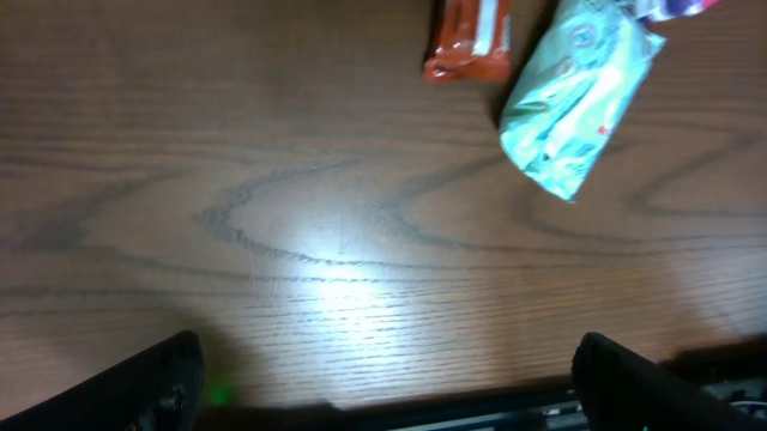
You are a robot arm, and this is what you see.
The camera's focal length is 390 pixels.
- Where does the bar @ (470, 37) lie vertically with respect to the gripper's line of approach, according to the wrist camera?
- 6.6 cm up
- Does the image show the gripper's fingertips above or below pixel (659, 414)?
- above
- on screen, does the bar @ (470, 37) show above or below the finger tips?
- above
